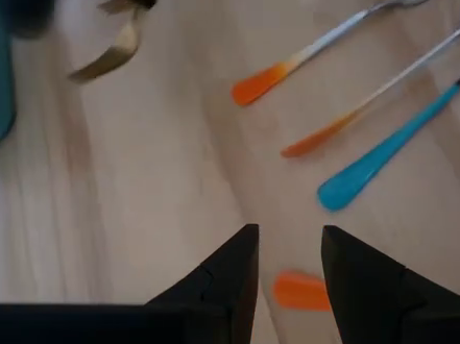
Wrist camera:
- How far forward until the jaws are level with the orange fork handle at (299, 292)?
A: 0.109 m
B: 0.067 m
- B: 0.067 m
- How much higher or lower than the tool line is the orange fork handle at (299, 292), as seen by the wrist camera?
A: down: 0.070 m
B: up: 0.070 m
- A: down: 0.070 m
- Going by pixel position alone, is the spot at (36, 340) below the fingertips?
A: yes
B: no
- A: yes
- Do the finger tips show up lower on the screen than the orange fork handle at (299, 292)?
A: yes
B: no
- B: no
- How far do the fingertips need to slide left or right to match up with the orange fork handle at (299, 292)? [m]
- Right: 0.010 m
